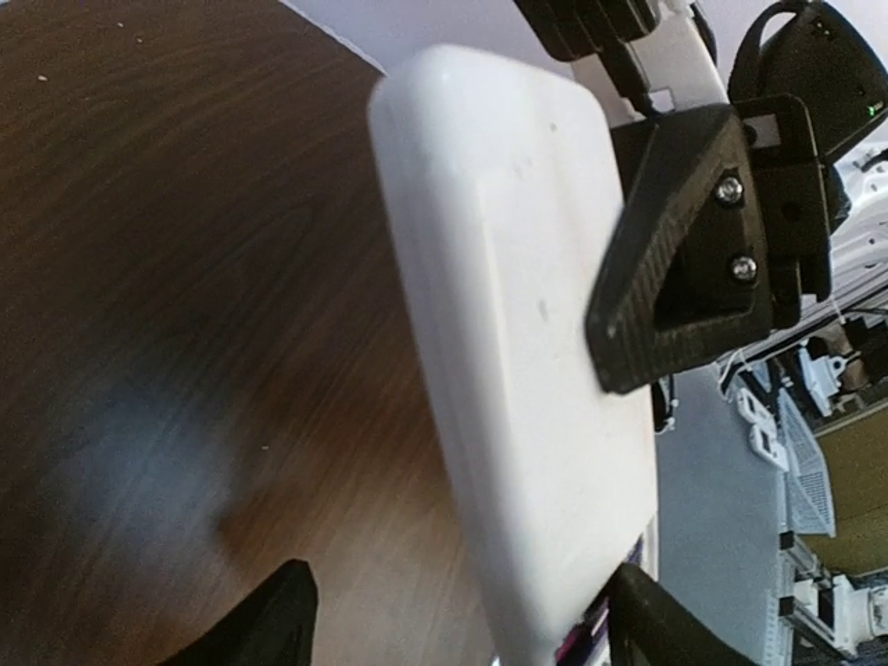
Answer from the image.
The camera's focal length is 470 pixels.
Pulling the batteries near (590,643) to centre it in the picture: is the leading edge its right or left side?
left

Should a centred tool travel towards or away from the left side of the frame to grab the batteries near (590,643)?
away from

